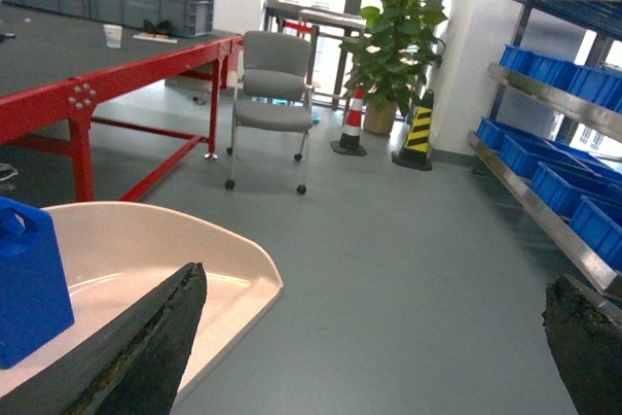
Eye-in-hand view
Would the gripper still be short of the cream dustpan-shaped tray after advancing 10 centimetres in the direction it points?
yes
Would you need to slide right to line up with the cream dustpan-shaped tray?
no
